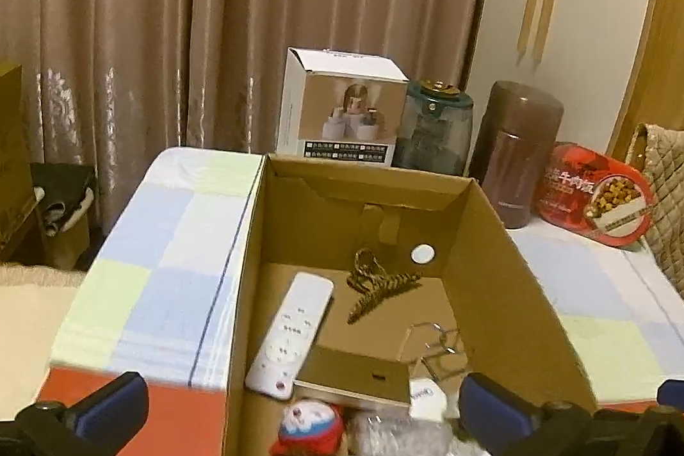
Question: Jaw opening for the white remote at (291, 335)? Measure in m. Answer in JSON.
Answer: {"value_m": 0.041}

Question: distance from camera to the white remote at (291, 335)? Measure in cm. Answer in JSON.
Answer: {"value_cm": 41.7}

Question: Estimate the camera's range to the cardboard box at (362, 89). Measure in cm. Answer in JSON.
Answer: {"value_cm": 54.9}

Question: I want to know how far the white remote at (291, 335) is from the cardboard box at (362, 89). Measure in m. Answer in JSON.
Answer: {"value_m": 0.312}

